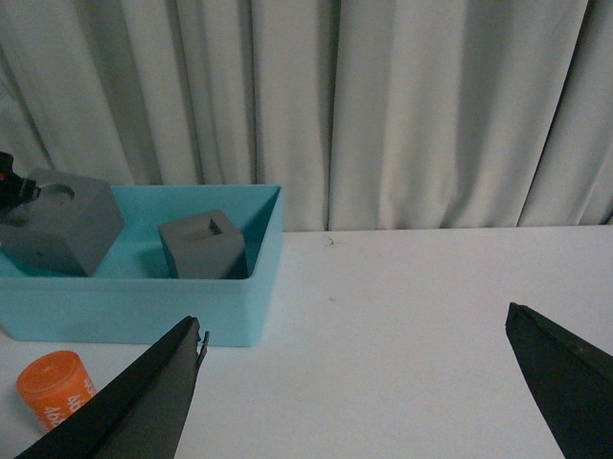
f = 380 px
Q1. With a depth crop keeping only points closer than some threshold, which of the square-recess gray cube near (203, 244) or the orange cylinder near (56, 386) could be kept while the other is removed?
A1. the orange cylinder

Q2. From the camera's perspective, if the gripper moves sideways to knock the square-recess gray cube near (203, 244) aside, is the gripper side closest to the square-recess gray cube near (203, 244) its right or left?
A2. left

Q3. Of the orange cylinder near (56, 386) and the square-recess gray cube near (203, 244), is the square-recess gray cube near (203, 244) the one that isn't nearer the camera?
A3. yes

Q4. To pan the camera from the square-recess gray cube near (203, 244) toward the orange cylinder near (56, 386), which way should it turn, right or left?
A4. left

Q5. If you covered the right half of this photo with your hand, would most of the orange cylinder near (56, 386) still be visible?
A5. yes

